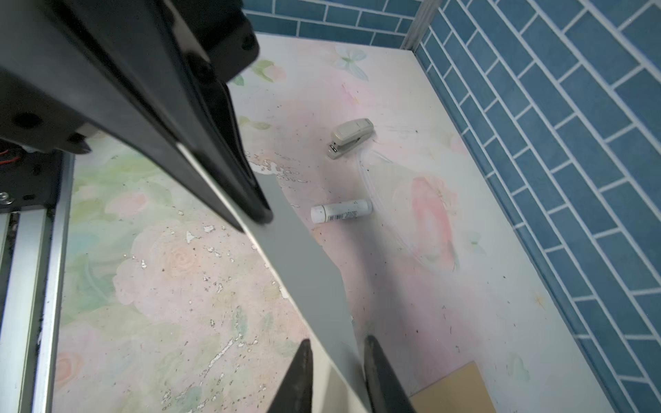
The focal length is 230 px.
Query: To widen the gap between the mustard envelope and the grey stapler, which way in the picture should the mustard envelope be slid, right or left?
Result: Right.
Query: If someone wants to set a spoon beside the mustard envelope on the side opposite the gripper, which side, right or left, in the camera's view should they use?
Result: Right.
